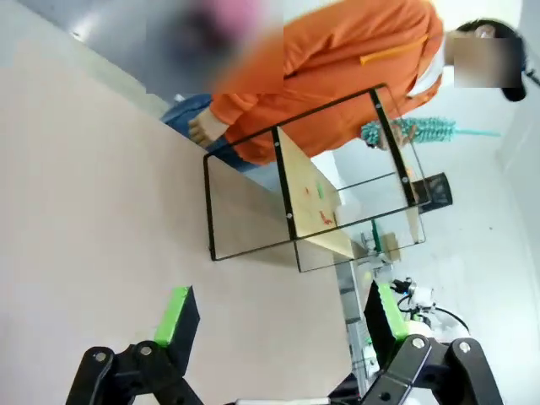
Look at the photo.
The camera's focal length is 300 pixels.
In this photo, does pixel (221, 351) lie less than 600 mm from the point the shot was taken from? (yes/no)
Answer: Yes.
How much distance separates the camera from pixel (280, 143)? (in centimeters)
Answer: 50.8 cm.
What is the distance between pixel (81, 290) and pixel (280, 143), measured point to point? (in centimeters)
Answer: 37.9 cm.
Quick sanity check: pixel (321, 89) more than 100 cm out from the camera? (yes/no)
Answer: No.
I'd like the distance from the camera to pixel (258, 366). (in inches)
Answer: 21.0 in.
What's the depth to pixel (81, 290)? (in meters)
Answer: 0.282 m.
